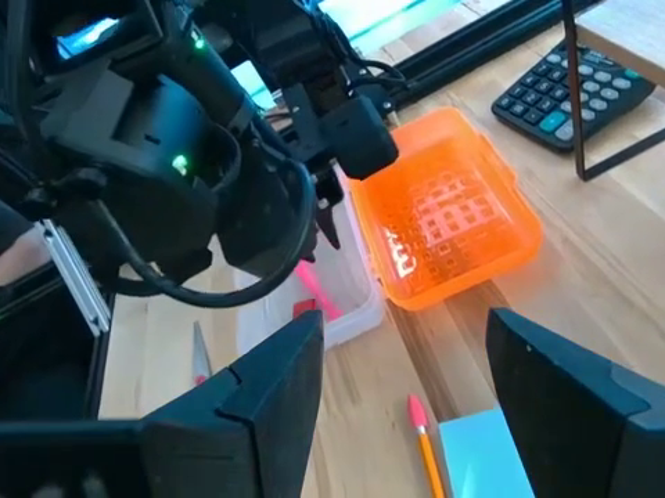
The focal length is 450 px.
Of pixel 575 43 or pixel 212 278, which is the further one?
pixel 212 278

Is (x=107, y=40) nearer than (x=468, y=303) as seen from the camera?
Yes

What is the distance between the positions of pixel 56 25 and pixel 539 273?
1.096ft

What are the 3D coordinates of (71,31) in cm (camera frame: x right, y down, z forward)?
(-11.3, -9.5, 20.3)

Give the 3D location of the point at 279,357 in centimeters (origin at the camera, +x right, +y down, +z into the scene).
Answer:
(-0.9, 1.9, 7.9)

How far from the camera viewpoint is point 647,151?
0.361m

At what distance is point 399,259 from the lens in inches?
16.03

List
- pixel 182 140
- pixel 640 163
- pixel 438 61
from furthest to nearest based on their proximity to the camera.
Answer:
pixel 438 61, pixel 640 163, pixel 182 140

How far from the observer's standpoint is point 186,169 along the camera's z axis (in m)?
0.191

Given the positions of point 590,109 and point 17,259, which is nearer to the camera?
point 590,109

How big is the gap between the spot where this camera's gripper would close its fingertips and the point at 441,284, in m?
0.256

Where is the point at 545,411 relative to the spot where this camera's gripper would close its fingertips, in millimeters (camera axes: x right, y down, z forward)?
(18, 10, -33)

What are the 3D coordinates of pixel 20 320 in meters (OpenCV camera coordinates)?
(-0.432, 0.099, 0.652)

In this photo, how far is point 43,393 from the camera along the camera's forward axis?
3.297 ft

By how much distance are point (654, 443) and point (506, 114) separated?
0.457 metres

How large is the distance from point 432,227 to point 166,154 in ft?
0.916

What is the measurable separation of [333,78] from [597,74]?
0.901ft

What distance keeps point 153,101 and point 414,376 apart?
0.256m

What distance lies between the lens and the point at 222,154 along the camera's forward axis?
0.684 ft

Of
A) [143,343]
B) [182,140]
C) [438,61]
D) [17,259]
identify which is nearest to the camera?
[182,140]

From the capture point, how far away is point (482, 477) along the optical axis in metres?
0.272

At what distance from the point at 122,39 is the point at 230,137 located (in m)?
0.057

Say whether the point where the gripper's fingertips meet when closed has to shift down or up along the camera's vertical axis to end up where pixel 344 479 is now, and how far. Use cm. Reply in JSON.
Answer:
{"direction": "down", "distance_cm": 14.4}

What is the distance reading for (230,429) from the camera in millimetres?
55

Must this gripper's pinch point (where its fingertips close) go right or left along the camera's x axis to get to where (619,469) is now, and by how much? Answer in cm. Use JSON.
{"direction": "right", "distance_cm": 1.9}

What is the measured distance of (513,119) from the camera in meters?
0.444

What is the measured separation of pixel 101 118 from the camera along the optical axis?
0.176 meters
